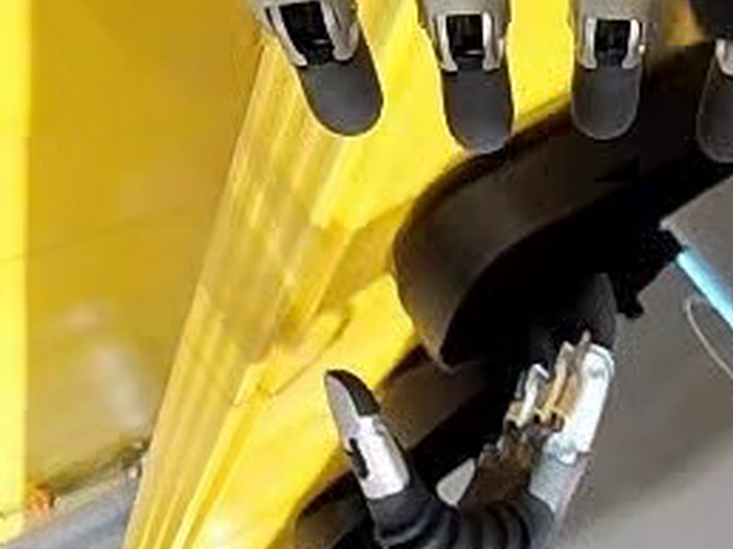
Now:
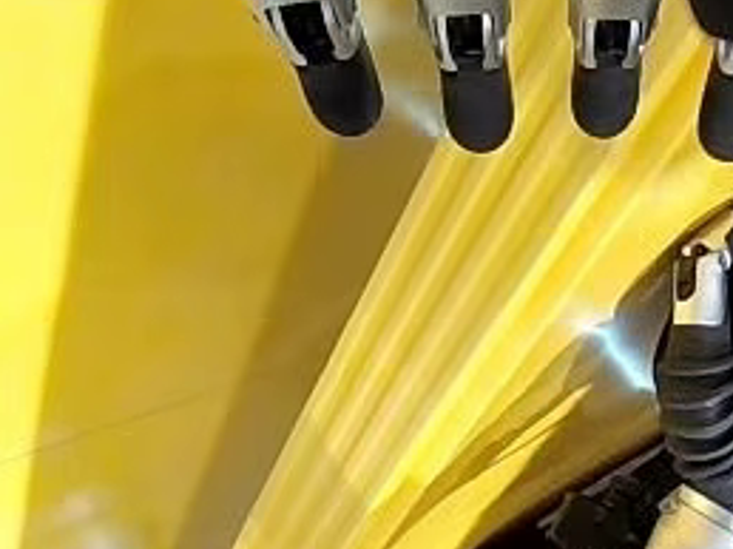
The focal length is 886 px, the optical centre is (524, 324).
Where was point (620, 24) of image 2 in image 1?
on the gripper
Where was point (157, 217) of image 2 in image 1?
[124, 1]
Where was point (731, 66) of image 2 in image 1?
on the gripper
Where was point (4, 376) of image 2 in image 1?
out of view
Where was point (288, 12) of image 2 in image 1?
on the gripper
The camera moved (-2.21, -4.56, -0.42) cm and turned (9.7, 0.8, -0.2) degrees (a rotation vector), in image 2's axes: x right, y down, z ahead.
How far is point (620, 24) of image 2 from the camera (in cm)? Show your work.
Match in image 1: it moves with the camera, so can't triangulate
Depth ≈ 14.2 cm
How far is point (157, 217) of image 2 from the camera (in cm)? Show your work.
Match in image 1: (124, 1)
Lens distortion: small
Corrected for the turn = (124, 1) rotated by (-9.7, -0.8, 0.2) degrees = (128, 160)
Shift in y = 160 − 217 = -57 px
Pixels from centre = 160 − 324 = -164 px
Depth = (focal length × move down − pixels from centre × move ahead) / shift = (886 × (-4.56) − (-164) × (-0.42)) / (-57) = (-4040.16 − 68.88) / (-57) = -4109.04 / (-57) = 72.1 cm
